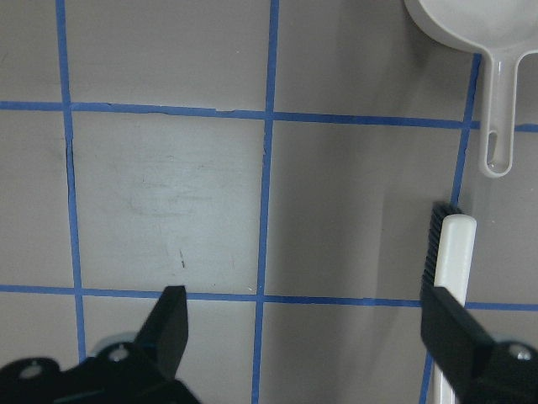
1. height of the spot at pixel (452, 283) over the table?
6.1 centimetres
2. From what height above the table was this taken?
47.9 centimetres
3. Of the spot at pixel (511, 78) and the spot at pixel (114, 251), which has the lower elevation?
the spot at pixel (114, 251)
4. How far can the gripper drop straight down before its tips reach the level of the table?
33.3 centimetres
